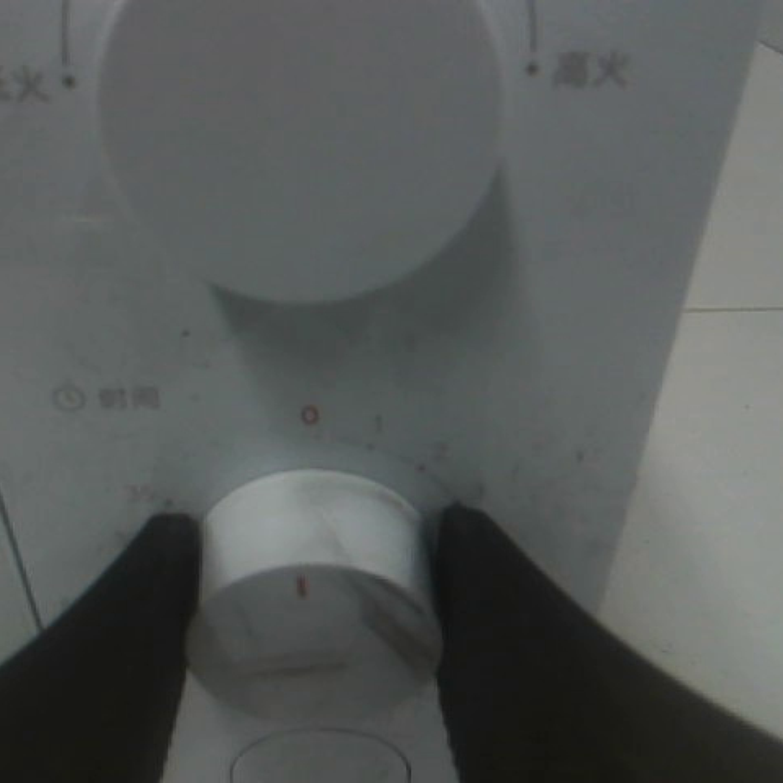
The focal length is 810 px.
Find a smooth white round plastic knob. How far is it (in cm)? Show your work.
Pixel: (300, 145)
Edge pixels: (105, 150), (495, 150)
Size in pixels = 495 - 105 = 390 px
Physical size: about 3.5 cm
Depth = focal length * physical size / size in pixels = 810 * 3.5 / 390 = 7.3 cm
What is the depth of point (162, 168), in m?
0.075
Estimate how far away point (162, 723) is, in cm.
9.8
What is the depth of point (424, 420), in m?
0.112
